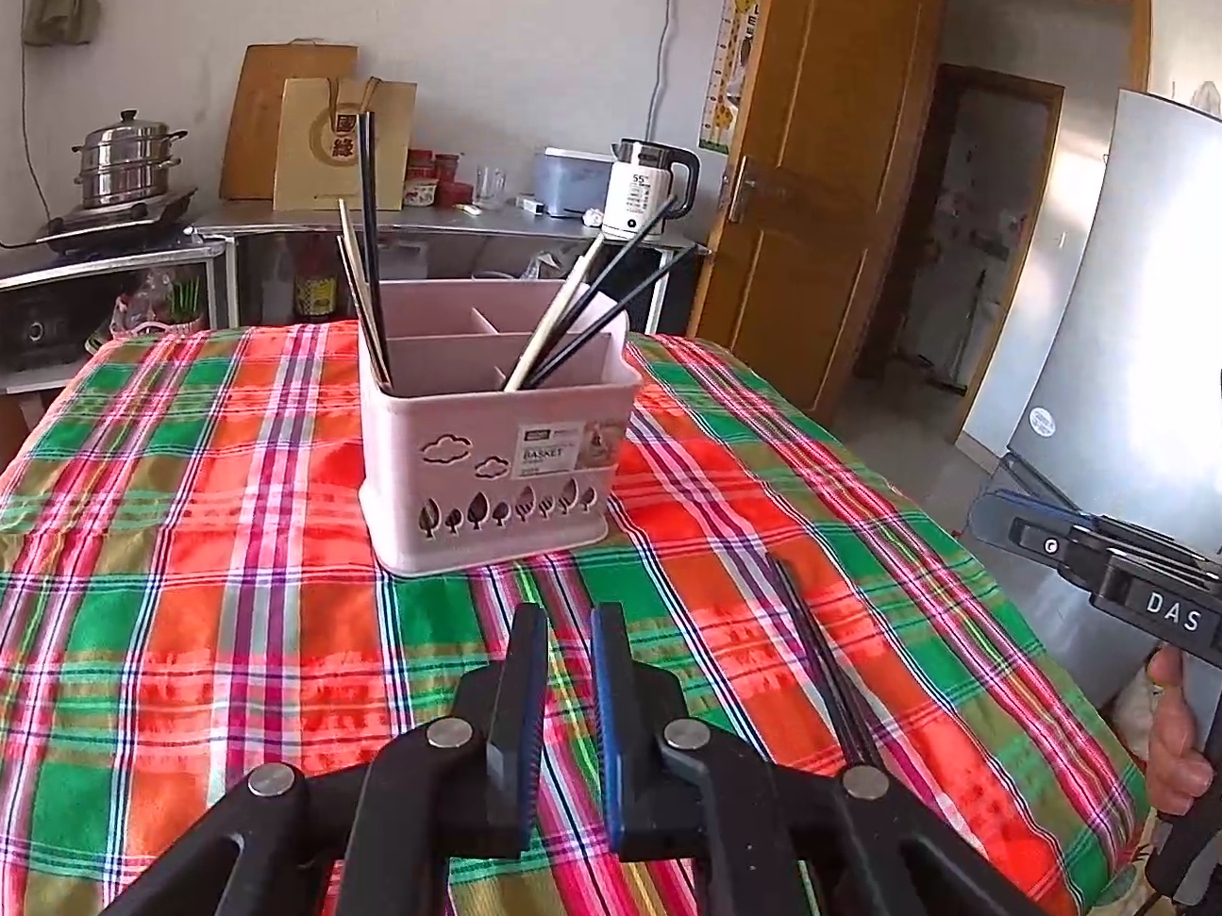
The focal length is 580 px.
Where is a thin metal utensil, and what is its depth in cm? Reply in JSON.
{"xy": [562, 357], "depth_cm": 28.0}
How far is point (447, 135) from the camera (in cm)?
138.9
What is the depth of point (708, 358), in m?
0.69
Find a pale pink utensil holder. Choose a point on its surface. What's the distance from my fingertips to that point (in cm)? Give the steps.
Where the fingertips would meet: at (574, 620), depth ≈ 13.1 cm
Pale pink utensil holder: at (478, 475), depth ≈ 30.3 cm
Forward = object depth - fingertip depth = 30.3 - 13.1 = 17.2 cm
Right of the fingertips ≈ -5.1 cm
Down from the fingertips ≈ -3.1 cm
Distance = √(forward² + right² + down²) = √(17.2² + (-5.1)² + (-3.1)²) = 18.2 cm
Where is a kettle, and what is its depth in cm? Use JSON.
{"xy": [641, 181], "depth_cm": 120.6}
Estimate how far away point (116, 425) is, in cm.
36.9
